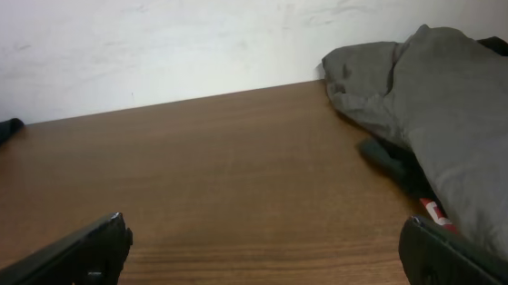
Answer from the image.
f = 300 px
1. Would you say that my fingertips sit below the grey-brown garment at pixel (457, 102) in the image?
Yes.
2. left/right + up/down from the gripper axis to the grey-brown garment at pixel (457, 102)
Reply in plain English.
Shift 23.3 cm right and 5.5 cm down.
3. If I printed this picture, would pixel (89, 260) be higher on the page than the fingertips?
No.
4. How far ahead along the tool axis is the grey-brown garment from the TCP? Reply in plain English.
The grey-brown garment is 26.2 cm ahead.
